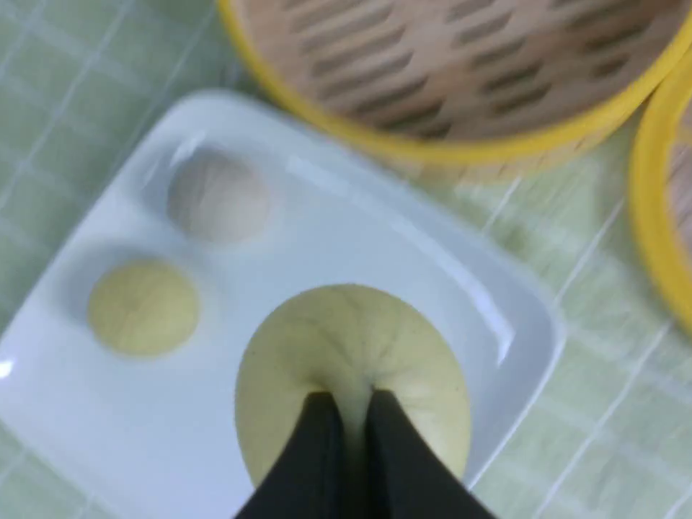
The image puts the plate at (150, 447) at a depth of 0.354m.
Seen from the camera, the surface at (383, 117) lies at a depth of 0.334m.
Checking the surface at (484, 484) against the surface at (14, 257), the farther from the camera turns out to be the surface at (14, 257).
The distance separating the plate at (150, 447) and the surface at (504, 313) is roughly 0.202m.
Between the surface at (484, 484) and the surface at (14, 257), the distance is 0.294m.
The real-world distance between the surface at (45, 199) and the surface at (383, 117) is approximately 0.206m.
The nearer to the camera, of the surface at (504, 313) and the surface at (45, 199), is the surface at (504, 313).
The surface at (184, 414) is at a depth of 0.353m.
